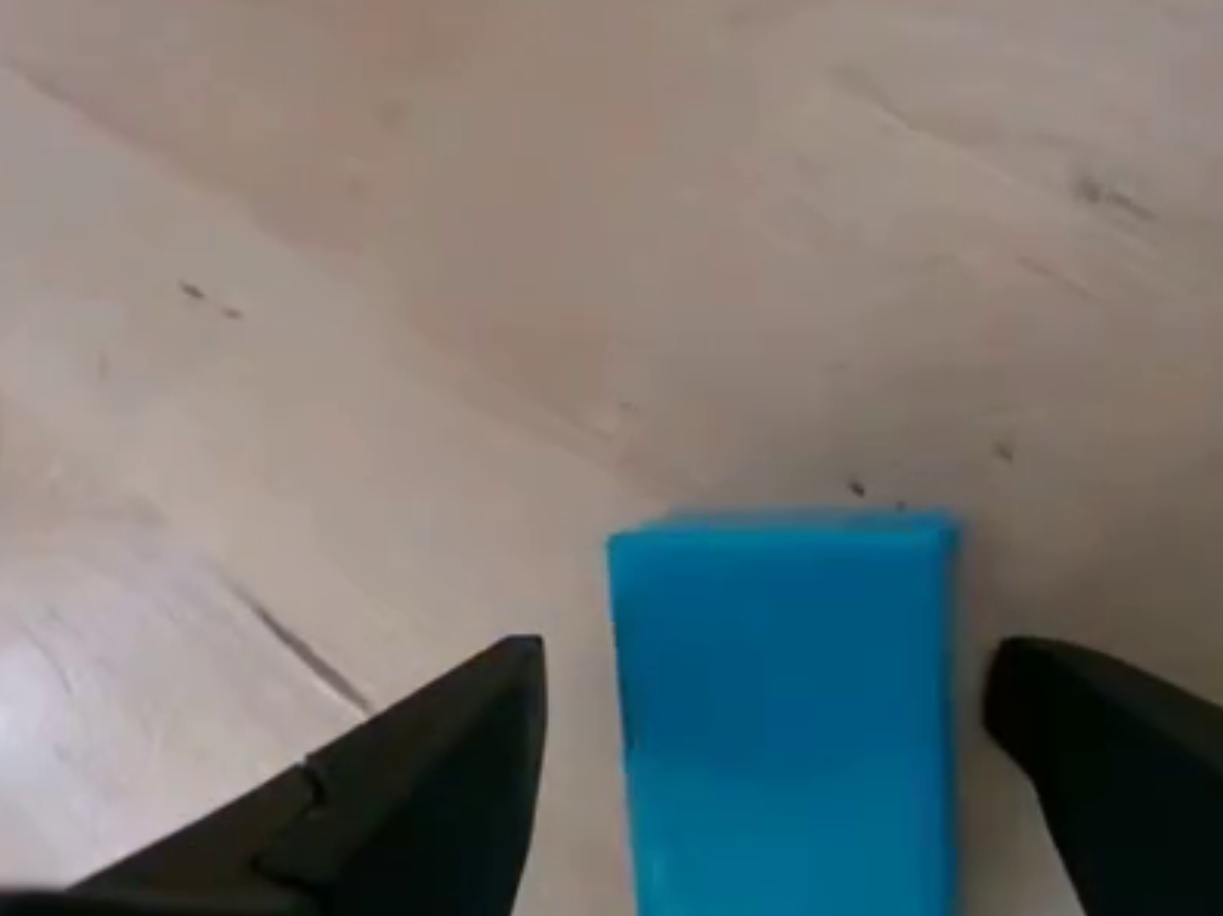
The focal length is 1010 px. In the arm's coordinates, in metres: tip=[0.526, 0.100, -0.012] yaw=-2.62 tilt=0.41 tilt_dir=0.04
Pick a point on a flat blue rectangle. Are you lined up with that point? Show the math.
Flat blue rectangle: pixel (784, 778)
Spot straight below the gripper: (801, 675)
Offset right in the picture ~ 0.003 m
Offset up in the picture ~ -0.003 m
Picture right, in the arm's axes = (cos(yaw), sin(yaw)) = (cos(-2.62), sin(-2.62)) = (-0.867, -0.498)
Picture up, in the arm's axes = (-sin(yaw), cos(yaw)) = (0.498, -0.867)
Move = offset right * picture right + offset up * picture up = 0.003 * (-0.867, -0.498) + (-0.003) * (0.498, -0.867) = (-0.004, 0.001) m
Target = tip + move = (0.526, 0.100) + (-0.004, 0.001) = (0.522, 0.101) m
Length of the move = sqrt((-0.004)**2 + 0.001**2) = 0.004 m
Lined up (within 0.02 m)? 0.004 < 0.02, so yes
